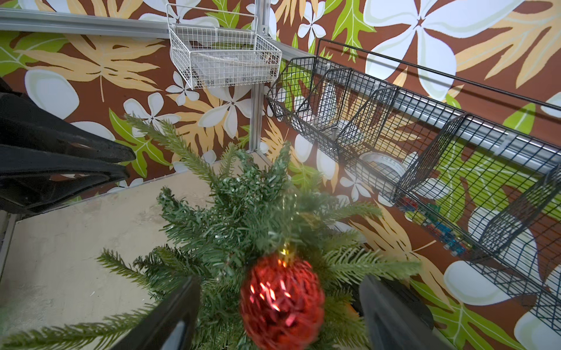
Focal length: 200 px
### How far in front of the tool tip does the glittery red ornament sit along the gripper's pointing direction, ignoring sideways offset in inches? Answer in JSON.
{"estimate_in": 0.4}

### How far is the glittery red ornament from the tool's pointing line, up or down, in the wrist camera image in inches? Answer in JSON. Use signs: + is down.
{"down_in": 0.9}

